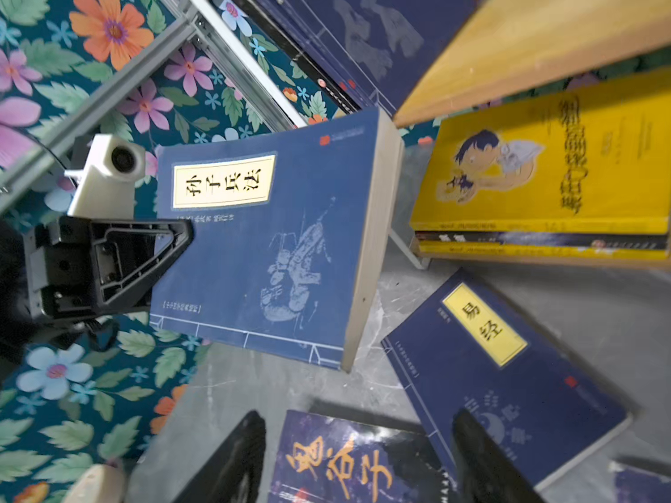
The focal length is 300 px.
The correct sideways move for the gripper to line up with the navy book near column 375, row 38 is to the right.
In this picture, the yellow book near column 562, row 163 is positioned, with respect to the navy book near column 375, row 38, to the right.
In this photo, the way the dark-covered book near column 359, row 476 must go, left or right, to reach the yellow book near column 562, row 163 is right.
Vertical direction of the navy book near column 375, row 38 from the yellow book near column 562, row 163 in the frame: up
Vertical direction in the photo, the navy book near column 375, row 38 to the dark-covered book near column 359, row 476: down.
